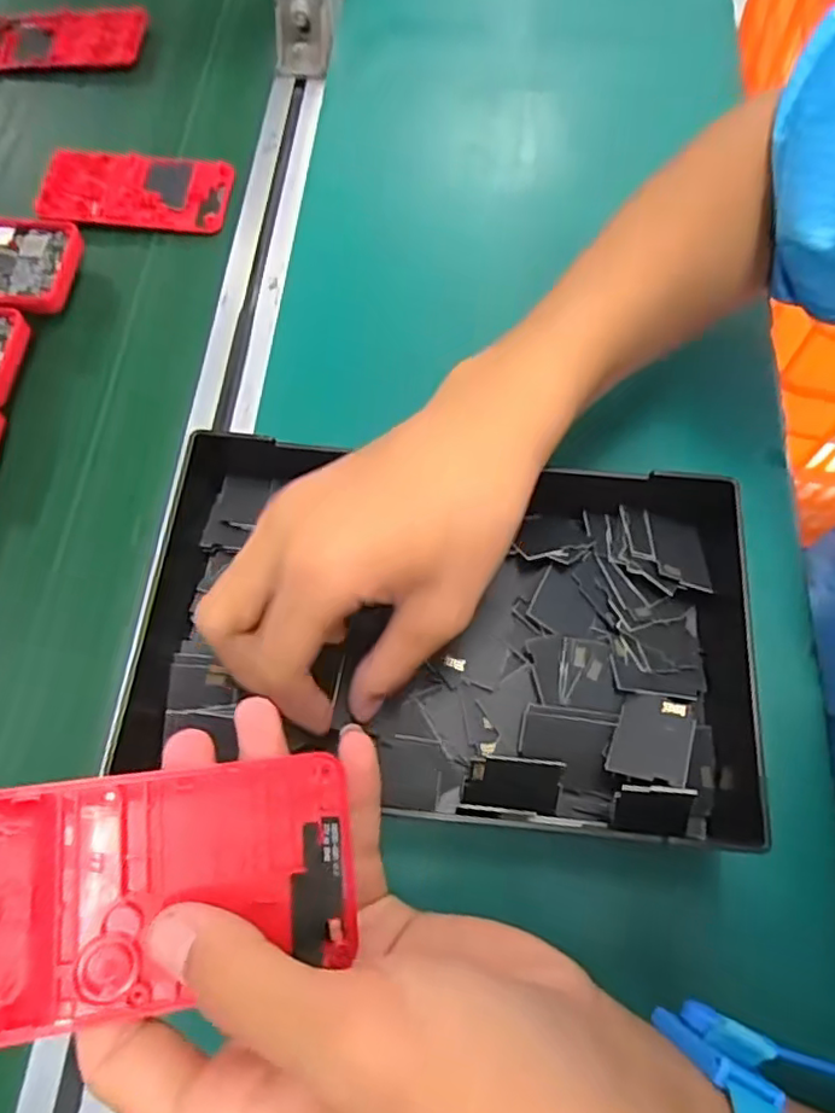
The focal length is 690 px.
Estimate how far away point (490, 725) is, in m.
0.294
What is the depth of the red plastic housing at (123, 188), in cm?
46.1
